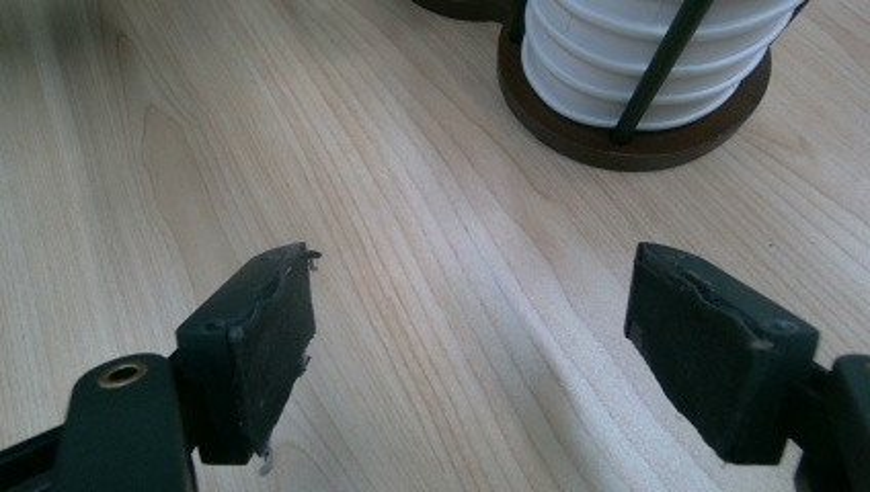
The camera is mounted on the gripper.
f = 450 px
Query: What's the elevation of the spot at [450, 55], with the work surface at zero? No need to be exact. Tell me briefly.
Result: Measured up from the work surface, the spot at [450, 55] is at 0 millimetres.
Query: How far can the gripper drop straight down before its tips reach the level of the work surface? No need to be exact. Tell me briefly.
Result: The tool tip's height over the work surface is 52 millimetres.
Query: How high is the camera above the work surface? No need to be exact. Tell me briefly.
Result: The camera is 159 millimetres above the work surface.
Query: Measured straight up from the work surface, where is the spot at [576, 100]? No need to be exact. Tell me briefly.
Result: Relative to the work surface, the height of the spot at [576, 100] is 23 millimetres.
